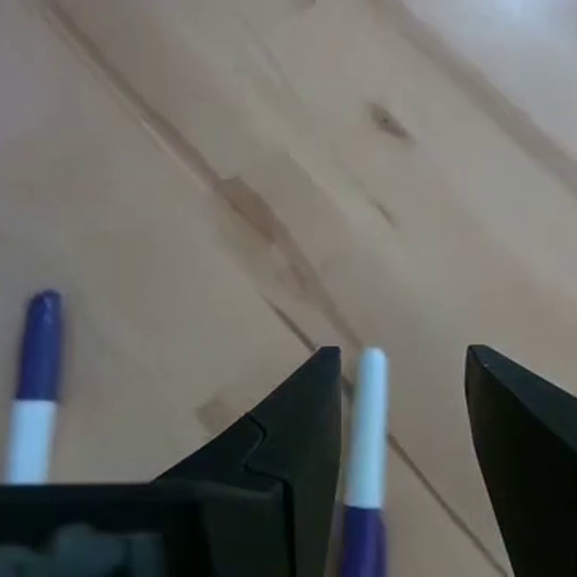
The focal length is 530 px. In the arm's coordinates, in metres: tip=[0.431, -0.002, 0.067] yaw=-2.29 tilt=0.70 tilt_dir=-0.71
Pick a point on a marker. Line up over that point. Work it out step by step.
Marker: pixel (34, 414)
Where the gripper would land: (396, 415)
Error right in the image ~ -0.118 m
Error up in the image ~ -0.002 m
Image right, in the arm's axes = (cos(yaw), sin(yaw)) = (cos(-2.29), sin(-2.29)) = (-0.659, -0.752)
Image up, in the arm's axes = (-sin(yaw), cos(yaw)) = (0.752, -0.659)
Move = error right * image right + error up * image up = -0.118 * (-0.659, -0.752) + (-0.002) * (0.752, -0.659) = (0.076, 0.090) m
New position = tip + move = (0.431, -0.002) + (0.076, 0.090) = (0.507, 0.088) m
Length of the move = sqrt(0.076**2 + 0.090**2) = 0.118 m
Lined up before moving (within 0.02 m)? 0.118 >= 0.02, so no
